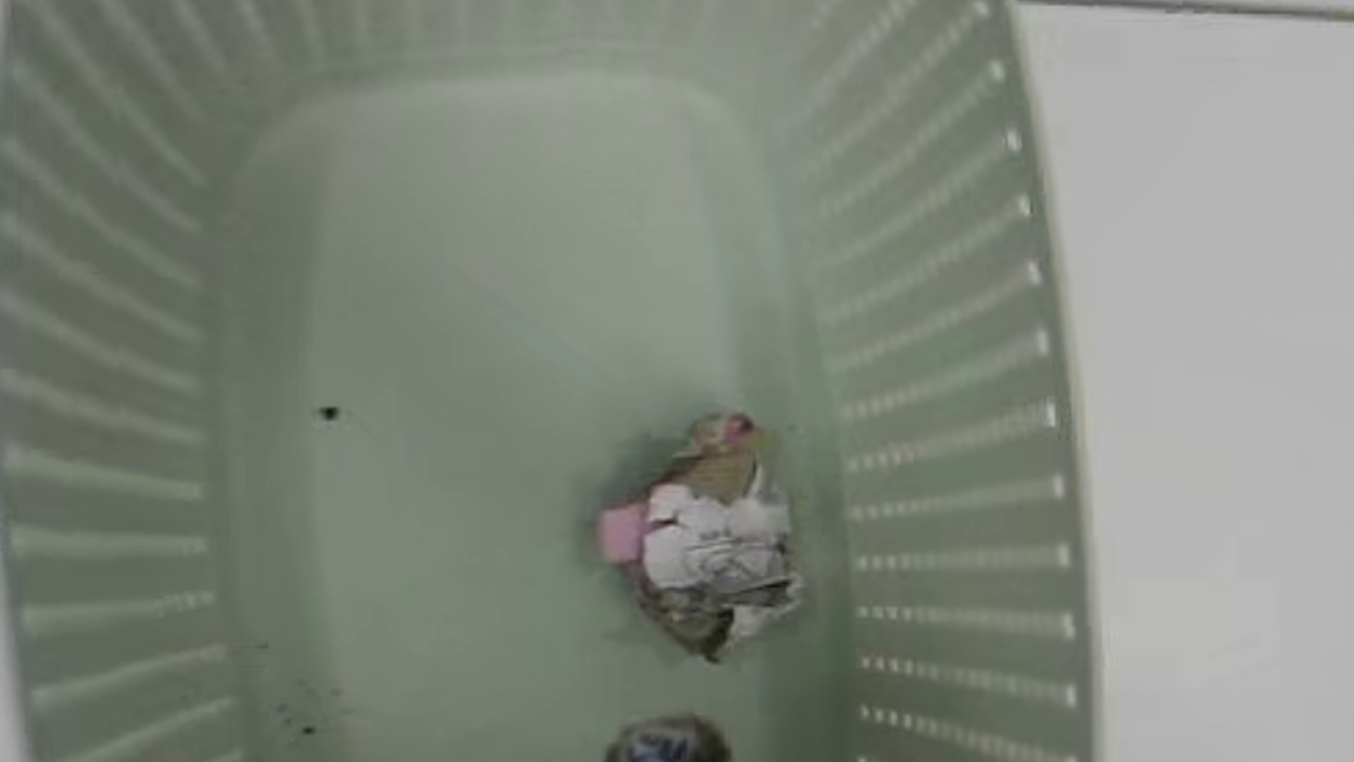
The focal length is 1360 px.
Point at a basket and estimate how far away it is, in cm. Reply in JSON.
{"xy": [98, 469], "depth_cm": 22.5}
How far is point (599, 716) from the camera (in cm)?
28.9
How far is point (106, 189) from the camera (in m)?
0.230
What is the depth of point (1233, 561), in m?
0.314
